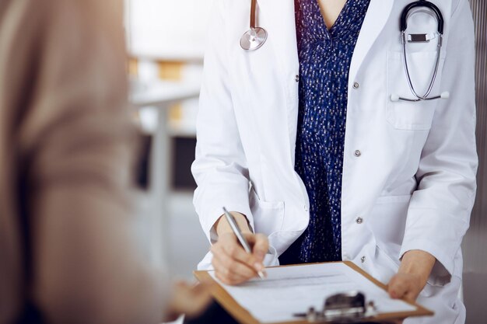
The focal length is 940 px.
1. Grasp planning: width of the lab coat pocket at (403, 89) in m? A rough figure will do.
0.1 meters
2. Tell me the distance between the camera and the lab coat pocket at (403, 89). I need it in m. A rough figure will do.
1.7 meters
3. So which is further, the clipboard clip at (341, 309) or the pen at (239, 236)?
the pen
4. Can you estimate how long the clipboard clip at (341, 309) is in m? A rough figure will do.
0.1 meters
